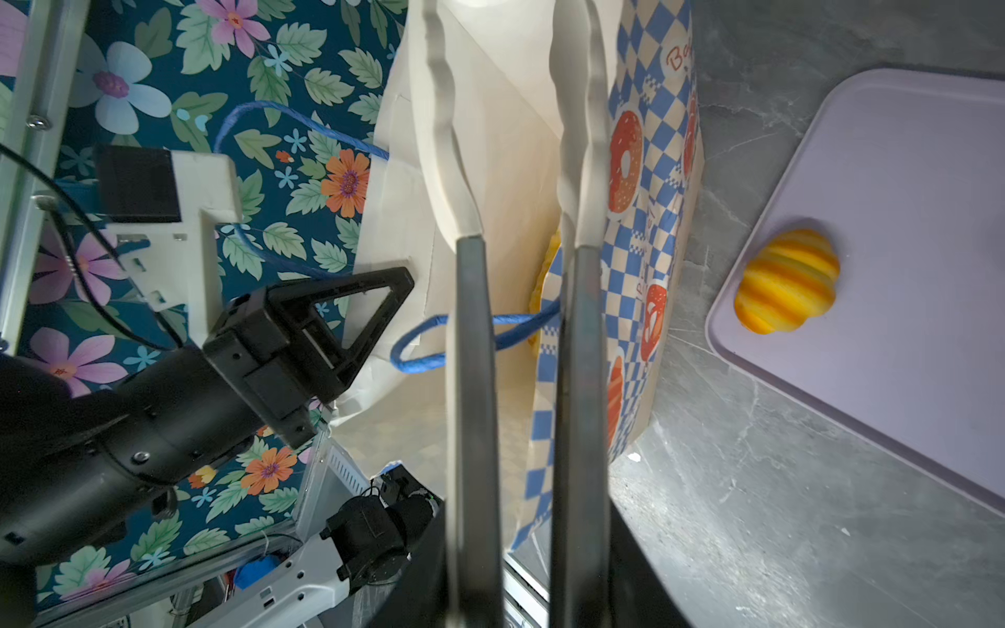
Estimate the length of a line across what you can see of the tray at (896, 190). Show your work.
Actual size: about 29.7 cm
Edge pixels: (855, 75), (855, 433)
Size in pixels = 433 - 75 = 358 px
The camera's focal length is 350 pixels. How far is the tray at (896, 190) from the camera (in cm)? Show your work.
Distance = focal length * actual size / size in pixels = 350 * 29.7 / 358 = 29.0 cm
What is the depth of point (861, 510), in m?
0.29
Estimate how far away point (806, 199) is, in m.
0.33
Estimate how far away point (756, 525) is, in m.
0.33
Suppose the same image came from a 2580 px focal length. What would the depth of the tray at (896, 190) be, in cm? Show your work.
Distance = focal length * actual size / size in pixels = 2580 * 29.7 / 358 = 214.0 cm
